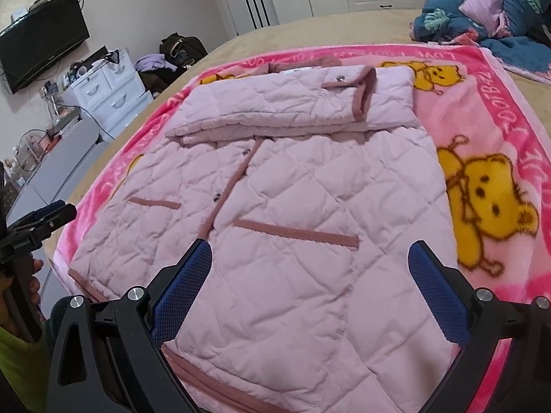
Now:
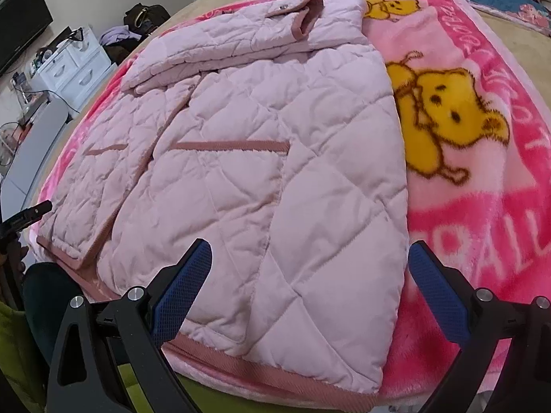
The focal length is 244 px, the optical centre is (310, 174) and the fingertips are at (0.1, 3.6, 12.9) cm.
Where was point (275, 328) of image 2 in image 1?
[351, 396]
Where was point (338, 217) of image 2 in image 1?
[407, 314]
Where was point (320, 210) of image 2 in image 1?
[393, 308]
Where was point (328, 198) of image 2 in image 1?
[398, 298]
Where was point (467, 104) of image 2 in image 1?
[505, 195]
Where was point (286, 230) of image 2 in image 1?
[364, 323]
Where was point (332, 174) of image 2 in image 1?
[400, 275]
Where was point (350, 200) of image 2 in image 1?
[415, 297]
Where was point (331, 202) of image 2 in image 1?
[401, 301]
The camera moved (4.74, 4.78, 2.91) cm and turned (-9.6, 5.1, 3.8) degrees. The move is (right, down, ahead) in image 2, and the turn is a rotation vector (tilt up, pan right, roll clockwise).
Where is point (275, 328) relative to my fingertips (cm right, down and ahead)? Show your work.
Same point in image 1: (351, 396)
Lens distortion: too large to triangulate
Estimated depth ≈ 11.4 cm
Right of the camera ≈ -1.9 cm
Down from the camera ≈ 8.5 cm
From the fingertips = (right, down, depth) - fingertips = (-1.9, 8.5, 11.4) - (0.1, 3.6, 12.9) = (-2.0, 4.9, -1.5) cm
If I closed now, would that point be between the fingertips? no
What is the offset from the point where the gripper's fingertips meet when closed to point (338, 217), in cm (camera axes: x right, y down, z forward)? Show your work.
Same point in image 1: (407, 314)
Lens distortion: too large to triangulate
Estimated depth ≈ 14.0 cm
Right of the camera = (x - centre x) × depth / focal length = (338 - 310) × 14.0 / 244 = 1.6 cm
Down from the camera = (y - centre y) × depth / focal length = (217 - 174) × 14.0 / 244 = 2.5 cm
From the fingertips = (right, down, depth) - fingertips = (1.6, 2.5, 14.0) - (0.1, 3.6, 12.9) = (1.5, -1.1, 1.1) cm
If I closed now, would that point be between the fingertips? maybe
